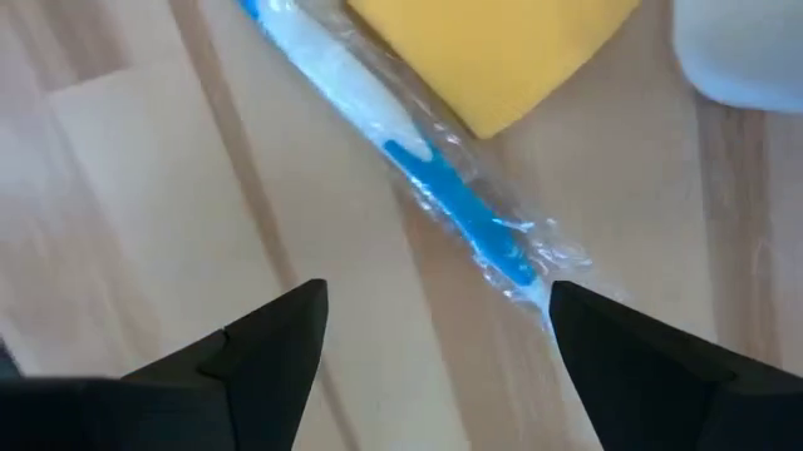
How far is the blue-and-white toothbrush near 442,189 from where the picture was taken in centimetres? Use a full sentence.
The estimated depth of the blue-and-white toothbrush near 442,189 from the camera is 11.3cm.
To get the tool pointing straight at the blue-and-white toothbrush near 442,189, which way do I go and by how much in centimetres? Use a full sentence.
In the plane perpendicular to the gripper's axis, the tool must move to align with the blue-and-white toothbrush near 442,189 by 0.1cm to the right and 2.6cm up.
